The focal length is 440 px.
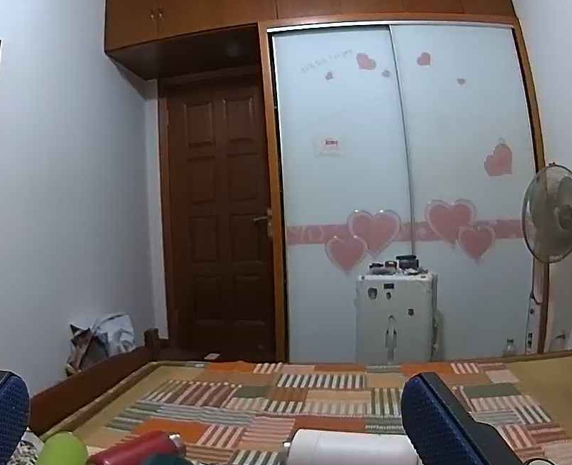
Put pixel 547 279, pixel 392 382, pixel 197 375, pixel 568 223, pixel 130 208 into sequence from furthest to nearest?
pixel 130 208, pixel 547 279, pixel 568 223, pixel 197 375, pixel 392 382

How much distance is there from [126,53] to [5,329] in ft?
6.224

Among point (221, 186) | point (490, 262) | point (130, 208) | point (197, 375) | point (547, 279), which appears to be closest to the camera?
point (197, 375)

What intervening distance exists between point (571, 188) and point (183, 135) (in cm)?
250.4

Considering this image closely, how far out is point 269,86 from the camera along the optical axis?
2343 millimetres

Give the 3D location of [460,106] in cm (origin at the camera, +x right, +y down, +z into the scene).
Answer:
(98.0, -68.8, 223.8)

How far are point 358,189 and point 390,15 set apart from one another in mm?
1027

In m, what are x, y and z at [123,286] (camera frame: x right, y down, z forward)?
(-1.015, 0.334, 2.625)

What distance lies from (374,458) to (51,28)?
7.678 feet

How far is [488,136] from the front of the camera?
2217 millimetres

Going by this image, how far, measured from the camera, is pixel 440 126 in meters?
2.259

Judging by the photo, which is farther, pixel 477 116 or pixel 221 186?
pixel 221 186

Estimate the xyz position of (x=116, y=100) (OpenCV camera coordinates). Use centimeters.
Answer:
(-107.6, -87.4, 263.1)

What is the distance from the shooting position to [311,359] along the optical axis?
2353 mm

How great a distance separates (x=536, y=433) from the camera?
0.840 m

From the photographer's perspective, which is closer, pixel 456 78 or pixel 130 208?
pixel 456 78

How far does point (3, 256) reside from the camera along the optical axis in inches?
60.77

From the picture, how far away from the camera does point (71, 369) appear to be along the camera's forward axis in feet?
6.251

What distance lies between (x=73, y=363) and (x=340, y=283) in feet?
4.734

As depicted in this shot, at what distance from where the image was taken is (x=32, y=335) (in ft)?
5.563

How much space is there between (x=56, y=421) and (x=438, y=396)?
1131mm

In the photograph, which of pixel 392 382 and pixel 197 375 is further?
pixel 197 375

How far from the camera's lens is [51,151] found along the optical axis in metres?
1.921
